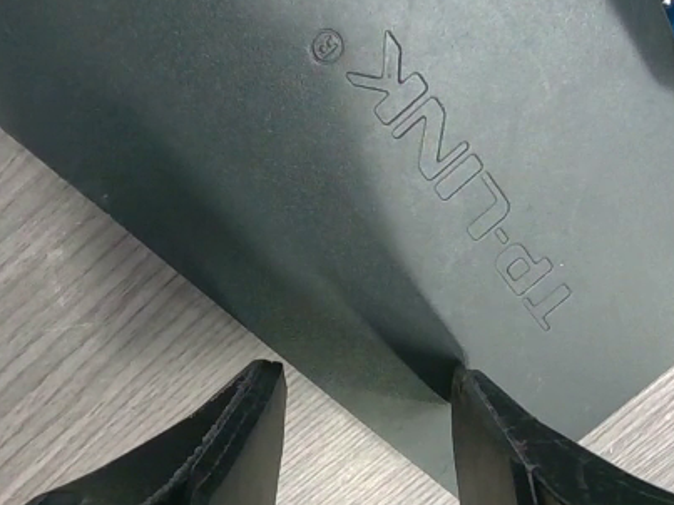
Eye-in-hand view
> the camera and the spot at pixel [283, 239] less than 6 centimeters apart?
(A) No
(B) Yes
A
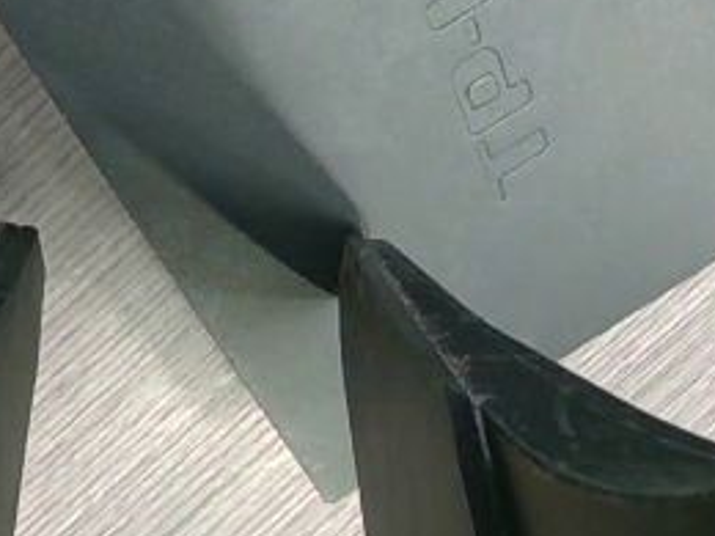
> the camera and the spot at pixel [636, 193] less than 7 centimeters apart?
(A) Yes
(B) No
B
